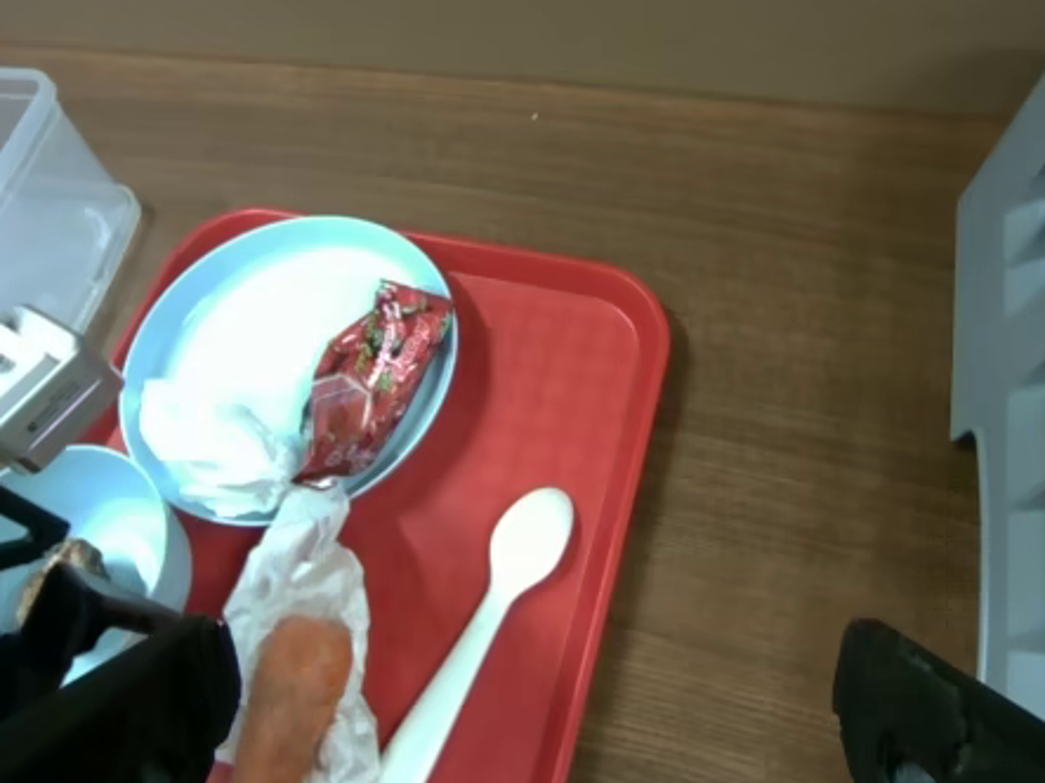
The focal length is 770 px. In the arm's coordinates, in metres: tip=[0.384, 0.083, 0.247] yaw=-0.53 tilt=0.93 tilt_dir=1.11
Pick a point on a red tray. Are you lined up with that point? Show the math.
Red tray: at (546, 420)
Where the gripper would land if lowered vertically: (588, 749)
Offset right in the picture: about -0.018 m
Offset up in the picture: about 0.149 m
Picture right, in the arm's axes = (cos(yaw), sin(yaw)) = (cos(-0.53), sin(-0.53)) = (0.863, -0.506)
Picture up, in the arm's axes = (-sin(yaw), cos(yaw)) = (0.506, 0.863)
Move = offset right * picture right + offset up * picture up = -0.018 * (0.863, -0.506) + 0.149 * (0.506, 0.863) = (0.060, 0.138) m
Target = tip + move = (0.384, 0.083) + (0.060, 0.138) = (0.444, 0.221) m
Length of the move = sqrt(0.060^2 + 0.138^2) = 0.150 m
Lined up (within 0.02 m)? 0.150 >= 0.02, so no
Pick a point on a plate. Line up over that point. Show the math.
Plate: at (241, 324)
Where the gripper would land if lowered vertically: (588, 749)
Offset right in the picture: about -0.192 m
Offset up in the picture: about 0.217 m
Picture right, in the arm's axes = (cos(yaw), sin(yaw)) = (cos(-0.53), sin(-0.53)) = (0.863, -0.506)
Picture up, in the arm's axes = (-sin(yaw), cos(yaw)) = (0.506, 0.863)
Move = offset right * picture right + offset up * picture up = -0.192 * (0.863, -0.506) + 0.217 * (0.506, 0.863) = (-0.056, 0.284) m
Target = tip + move = (0.384, 0.083) + (-0.056, 0.284) = (0.328, 0.367) m
Length of the move = sqrt((-0.056)^2 + 0.284^2) = 0.289 m
Already lined up (within 0.02 m)? 0.289 >= 0.02, so no
